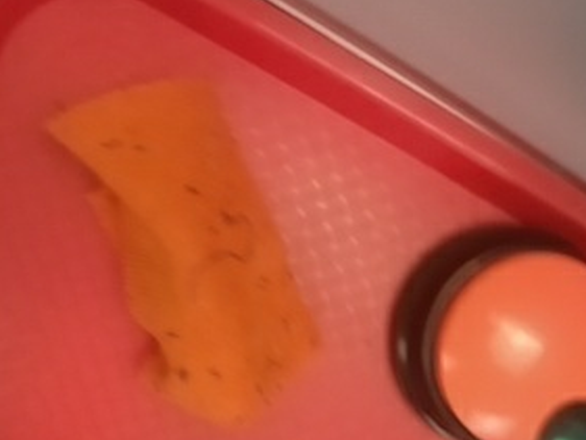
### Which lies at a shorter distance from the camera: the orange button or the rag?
the rag

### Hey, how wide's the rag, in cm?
5.3 cm

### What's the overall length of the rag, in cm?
10.7 cm

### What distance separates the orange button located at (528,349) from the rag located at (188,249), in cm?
12.7 cm

